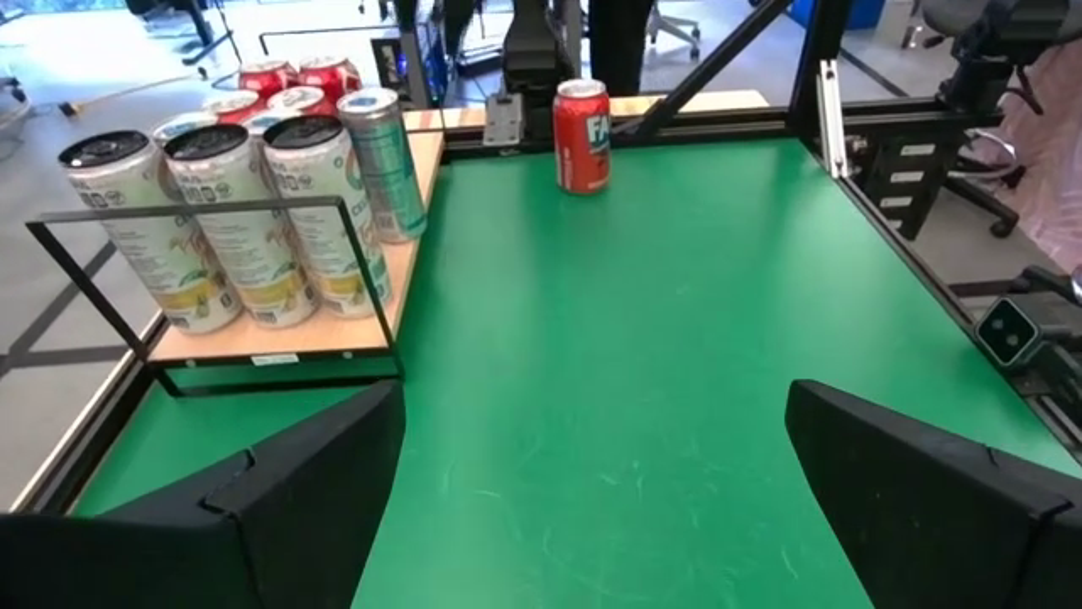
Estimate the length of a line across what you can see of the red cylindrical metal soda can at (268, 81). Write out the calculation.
Real span ~ 5.7 cm
Edge pixels: (239, 81), (296, 81)
Apparent span = 296 - 239 = 57 px
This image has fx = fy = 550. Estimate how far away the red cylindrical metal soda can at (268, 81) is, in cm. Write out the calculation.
Depth = focal length * real span / apparent span = 550 * 5.7 / 57 = 55.0 cm
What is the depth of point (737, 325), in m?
0.500
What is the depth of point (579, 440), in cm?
41.9
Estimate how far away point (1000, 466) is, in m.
0.069
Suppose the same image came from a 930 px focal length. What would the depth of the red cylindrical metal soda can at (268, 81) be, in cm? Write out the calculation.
Depth = focal length * real span / apparent span = 930 * 5.7 / 57 = 93.0 cm
